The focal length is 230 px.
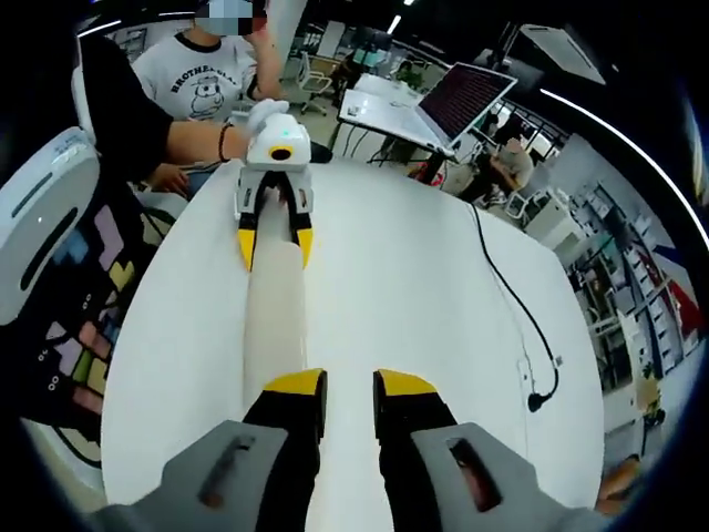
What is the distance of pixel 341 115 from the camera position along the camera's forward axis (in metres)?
0.39

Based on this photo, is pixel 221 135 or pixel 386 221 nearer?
pixel 221 135

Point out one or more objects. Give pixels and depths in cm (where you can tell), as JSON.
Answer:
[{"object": "black cable", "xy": [524, 305]}, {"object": "laptop", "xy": [449, 105], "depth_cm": 45.7}, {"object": "case", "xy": [275, 321], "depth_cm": 20.5}]

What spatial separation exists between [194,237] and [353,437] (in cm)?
30.4

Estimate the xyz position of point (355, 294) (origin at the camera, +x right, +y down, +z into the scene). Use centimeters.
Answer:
(0.4, 3.6, 29.0)

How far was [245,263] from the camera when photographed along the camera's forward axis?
264mm

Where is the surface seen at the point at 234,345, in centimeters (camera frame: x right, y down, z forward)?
(-11.8, 8.1, 20.4)

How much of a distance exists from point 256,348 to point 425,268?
278mm

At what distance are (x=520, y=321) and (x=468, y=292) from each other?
0.505ft

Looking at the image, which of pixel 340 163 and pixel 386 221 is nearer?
pixel 386 221

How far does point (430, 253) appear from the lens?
39.1cm

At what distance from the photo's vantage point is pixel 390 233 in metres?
0.39

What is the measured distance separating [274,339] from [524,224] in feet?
11.38

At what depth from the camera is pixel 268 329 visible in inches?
7.81

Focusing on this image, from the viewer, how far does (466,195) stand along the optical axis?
74.39 inches

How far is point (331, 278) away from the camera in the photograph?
29.3 cm

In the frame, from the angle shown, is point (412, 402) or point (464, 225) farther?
point (464, 225)

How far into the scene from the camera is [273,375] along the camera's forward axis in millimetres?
174
